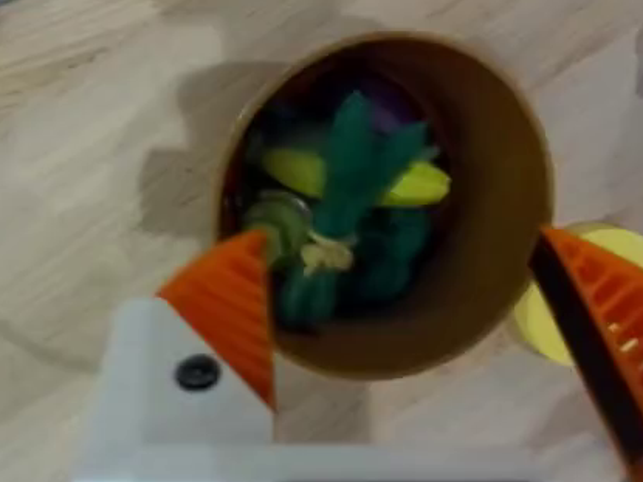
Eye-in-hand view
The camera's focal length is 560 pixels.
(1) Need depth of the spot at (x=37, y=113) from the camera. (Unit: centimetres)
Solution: Depth: 28.1 centimetres.
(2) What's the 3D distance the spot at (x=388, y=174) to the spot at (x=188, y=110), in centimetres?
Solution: Best guess: 12.0 centimetres.
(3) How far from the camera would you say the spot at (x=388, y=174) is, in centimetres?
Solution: The depth is 24.4 centimetres.
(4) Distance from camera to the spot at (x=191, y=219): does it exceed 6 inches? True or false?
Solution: True
